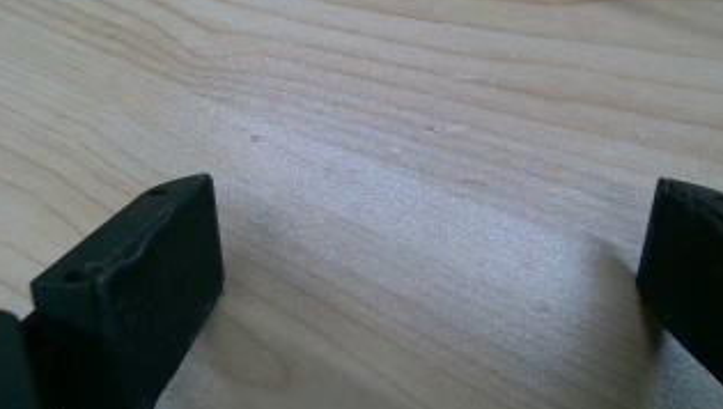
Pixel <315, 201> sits 10.9 cm from the camera.
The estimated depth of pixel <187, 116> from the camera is 11.9 cm.
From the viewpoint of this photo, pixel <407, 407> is 9.1 cm away.
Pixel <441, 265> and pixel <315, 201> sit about 3.0 cm from each other.
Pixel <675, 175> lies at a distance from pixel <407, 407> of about 7.7 cm.
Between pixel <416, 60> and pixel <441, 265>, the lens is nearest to pixel <441, 265>.
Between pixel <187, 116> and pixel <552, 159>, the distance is 8.5 cm.
